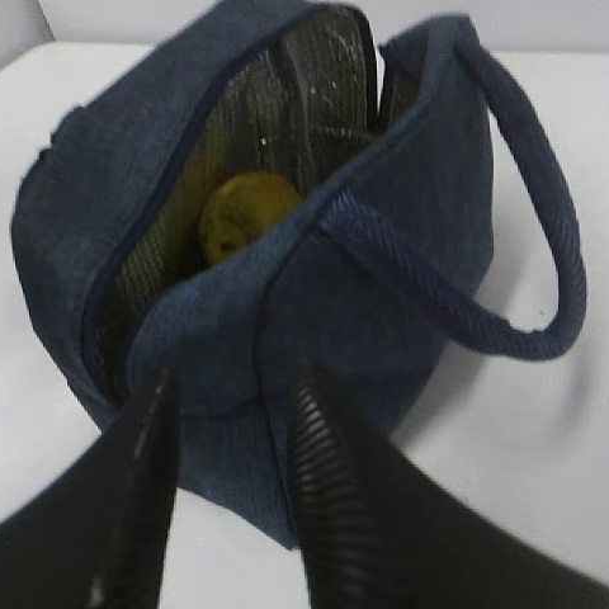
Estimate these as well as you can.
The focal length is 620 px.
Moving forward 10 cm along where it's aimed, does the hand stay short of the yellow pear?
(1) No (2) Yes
2
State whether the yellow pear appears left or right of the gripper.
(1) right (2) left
1
